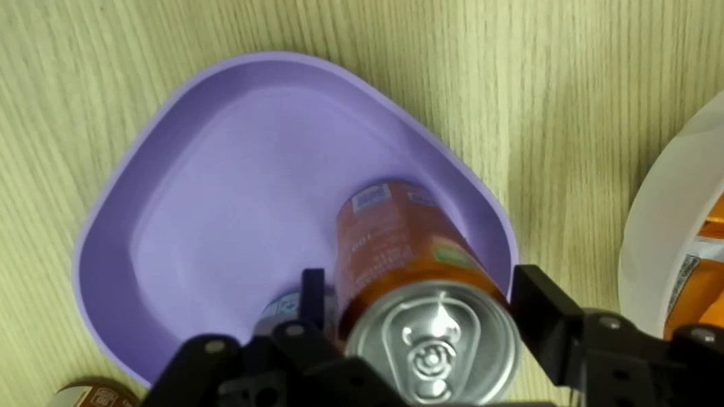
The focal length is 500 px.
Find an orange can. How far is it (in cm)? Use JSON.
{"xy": [425, 319], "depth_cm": 14.7}
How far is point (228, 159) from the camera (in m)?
0.24
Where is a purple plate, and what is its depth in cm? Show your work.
Position in the image: (276, 134)
Opposite edges: (74, 252), (451, 153)
Span in the image = √((451 - 74)² + (252 - 153)²) = 390 px
True span ≈ 17.2 cm
Distance = focal length · true span / span in the image = 500 · 17.2 / 390 = 22.1 cm
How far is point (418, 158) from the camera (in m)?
0.23
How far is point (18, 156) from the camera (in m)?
0.24
